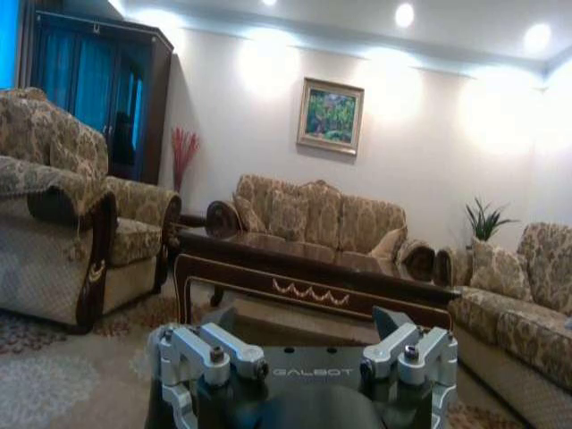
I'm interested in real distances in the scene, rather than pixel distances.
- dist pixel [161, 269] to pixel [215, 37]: 2472 mm.
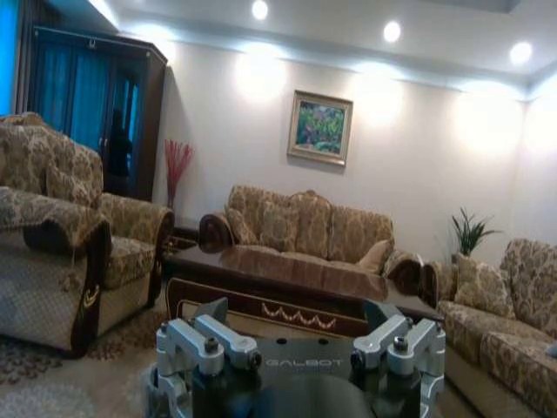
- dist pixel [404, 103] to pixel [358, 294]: 2599 mm.
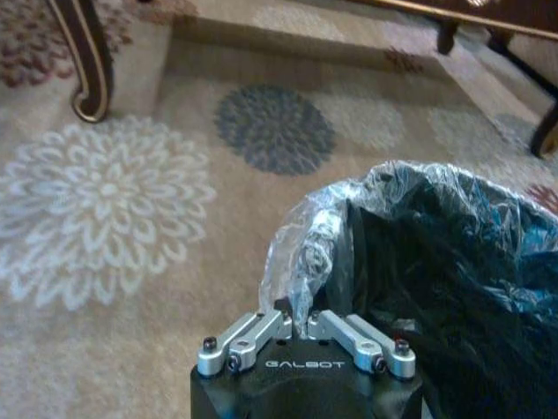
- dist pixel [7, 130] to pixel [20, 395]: 491 mm.
